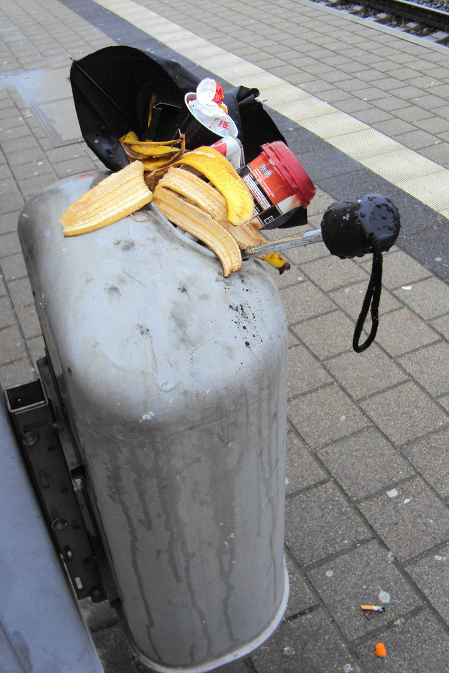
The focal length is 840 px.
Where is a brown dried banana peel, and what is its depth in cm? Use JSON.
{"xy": [210, 204], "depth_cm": 103.7}
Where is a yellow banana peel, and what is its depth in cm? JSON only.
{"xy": [108, 201], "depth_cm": 104.1}
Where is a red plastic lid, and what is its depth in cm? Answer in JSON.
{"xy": [290, 170], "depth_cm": 109.7}
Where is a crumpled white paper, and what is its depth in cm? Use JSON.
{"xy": [211, 109], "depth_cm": 113.0}
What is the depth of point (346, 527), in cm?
161.9
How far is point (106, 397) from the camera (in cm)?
95.2
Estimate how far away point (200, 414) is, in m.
0.97
